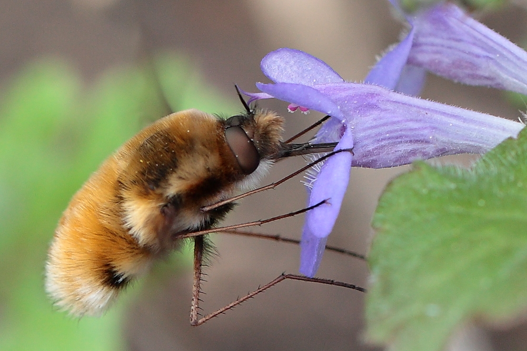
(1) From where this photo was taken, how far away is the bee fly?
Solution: about 0.032 metres
